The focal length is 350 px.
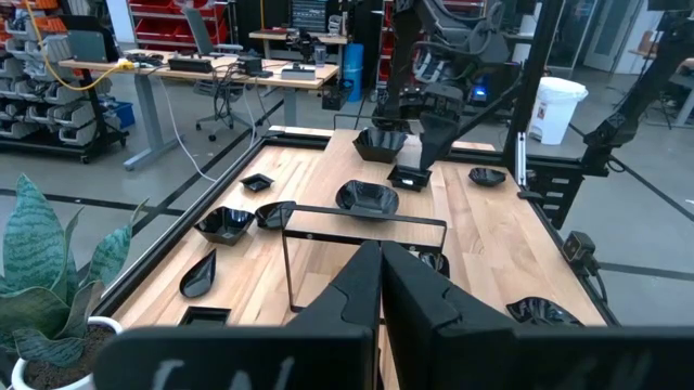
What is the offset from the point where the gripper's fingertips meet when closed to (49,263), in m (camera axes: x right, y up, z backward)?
(-0.300, -0.044, -0.226)

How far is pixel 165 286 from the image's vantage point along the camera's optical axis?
54.3 cm

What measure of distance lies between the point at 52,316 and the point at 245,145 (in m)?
2.951

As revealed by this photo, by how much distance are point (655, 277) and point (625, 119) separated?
1.582 m

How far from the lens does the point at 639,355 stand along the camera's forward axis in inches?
1.36

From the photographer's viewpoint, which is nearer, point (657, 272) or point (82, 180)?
point (657, 272)

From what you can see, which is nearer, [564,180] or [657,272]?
[564,180]

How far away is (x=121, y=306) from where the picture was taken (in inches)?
19.92

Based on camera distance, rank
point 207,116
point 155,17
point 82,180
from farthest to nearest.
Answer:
1. point 155,17
2. point 207,116
3. point 82,180

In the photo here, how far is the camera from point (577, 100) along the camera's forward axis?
11.074 feet

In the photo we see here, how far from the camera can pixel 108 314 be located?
1.591ft

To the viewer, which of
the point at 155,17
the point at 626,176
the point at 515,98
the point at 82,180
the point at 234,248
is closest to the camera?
the point at 234,248

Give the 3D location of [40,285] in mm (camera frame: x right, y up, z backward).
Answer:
(-296, -83, -332)

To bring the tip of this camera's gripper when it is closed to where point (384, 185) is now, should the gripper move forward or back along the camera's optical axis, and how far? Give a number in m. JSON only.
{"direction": "forward", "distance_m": 0.399}

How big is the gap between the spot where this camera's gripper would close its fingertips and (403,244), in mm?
334

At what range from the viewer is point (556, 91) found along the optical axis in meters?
3.380

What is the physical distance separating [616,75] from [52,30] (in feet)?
21.595

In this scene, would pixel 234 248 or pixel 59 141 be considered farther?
pixel 59 141

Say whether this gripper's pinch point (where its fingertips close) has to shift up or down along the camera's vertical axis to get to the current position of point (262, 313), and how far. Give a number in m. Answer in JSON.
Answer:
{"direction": "down", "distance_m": 0.149}

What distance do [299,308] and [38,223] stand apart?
32.4cm

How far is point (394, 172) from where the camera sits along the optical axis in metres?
0.586

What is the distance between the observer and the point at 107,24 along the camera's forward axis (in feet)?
8.055

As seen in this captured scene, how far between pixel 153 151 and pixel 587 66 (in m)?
5.834

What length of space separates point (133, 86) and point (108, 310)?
403.8 centimetres

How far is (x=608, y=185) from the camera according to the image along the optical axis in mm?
2903

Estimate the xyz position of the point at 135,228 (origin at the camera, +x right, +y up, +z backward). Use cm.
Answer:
(-126.2, -17.1, -204.6)

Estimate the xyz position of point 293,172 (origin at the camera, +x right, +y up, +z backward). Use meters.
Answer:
(-0.148, 0.068, -0.916)
